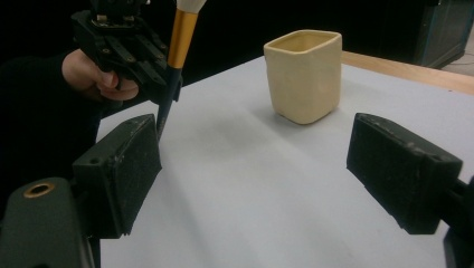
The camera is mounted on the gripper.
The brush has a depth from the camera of 17.7 cm.
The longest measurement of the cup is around 13.9 cm.
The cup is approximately 9.8 cm in width.
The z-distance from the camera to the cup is 28.8 cm.
